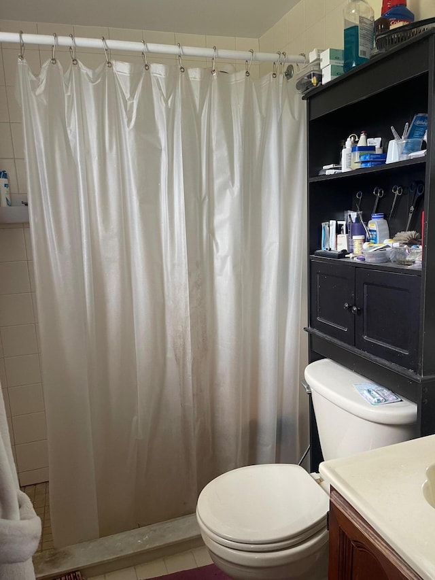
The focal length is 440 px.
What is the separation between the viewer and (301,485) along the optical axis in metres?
1.49

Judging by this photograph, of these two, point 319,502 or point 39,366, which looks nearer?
point 319,502

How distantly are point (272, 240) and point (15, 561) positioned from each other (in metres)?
1.43

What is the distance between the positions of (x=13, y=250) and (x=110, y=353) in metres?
0.86

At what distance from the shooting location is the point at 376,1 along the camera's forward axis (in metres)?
1.48

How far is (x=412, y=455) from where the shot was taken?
1055mm

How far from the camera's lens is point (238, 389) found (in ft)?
6.36

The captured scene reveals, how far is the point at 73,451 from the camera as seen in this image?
1.75 m

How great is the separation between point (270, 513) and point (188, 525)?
0.68 meters

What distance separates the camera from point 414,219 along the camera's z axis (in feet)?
4.69

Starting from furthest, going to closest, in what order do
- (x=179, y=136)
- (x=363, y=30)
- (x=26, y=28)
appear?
1. (x=26, y=28)
2. (x=179, y=136)
3. (x=363, y=30)

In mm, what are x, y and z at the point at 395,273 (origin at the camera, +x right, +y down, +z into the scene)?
(514, -47, 1277)

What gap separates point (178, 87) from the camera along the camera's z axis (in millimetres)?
1668

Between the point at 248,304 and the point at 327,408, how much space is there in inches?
22.6

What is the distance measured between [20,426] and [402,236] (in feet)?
6.81

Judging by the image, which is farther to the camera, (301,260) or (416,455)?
(301,260)

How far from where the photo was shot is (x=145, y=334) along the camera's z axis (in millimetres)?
1785

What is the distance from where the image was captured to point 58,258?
1.63 metres

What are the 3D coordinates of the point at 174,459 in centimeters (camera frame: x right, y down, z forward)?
(-19, 74, 194)

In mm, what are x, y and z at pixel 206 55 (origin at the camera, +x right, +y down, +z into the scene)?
(-42, -868, 1641)

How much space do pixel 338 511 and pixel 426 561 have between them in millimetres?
257

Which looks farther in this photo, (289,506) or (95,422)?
(95,422)

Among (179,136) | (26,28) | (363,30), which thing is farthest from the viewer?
(26,28)
